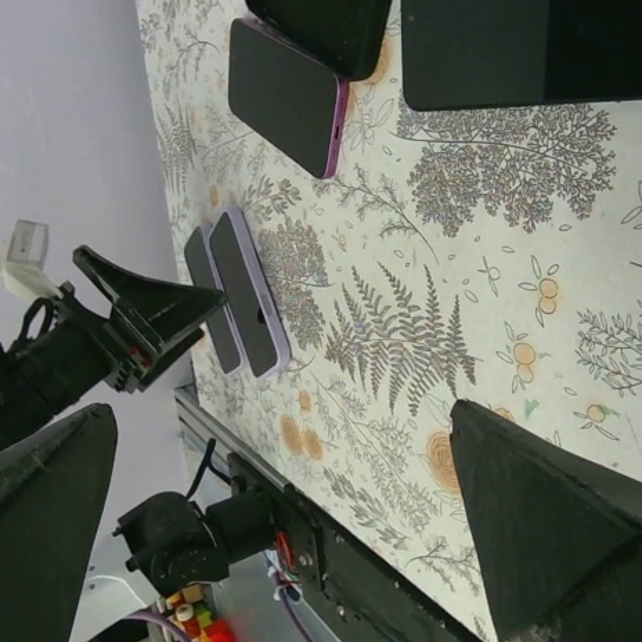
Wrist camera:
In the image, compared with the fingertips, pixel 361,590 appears lower.
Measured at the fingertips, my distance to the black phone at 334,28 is 286 mm.
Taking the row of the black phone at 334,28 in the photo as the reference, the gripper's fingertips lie below it.
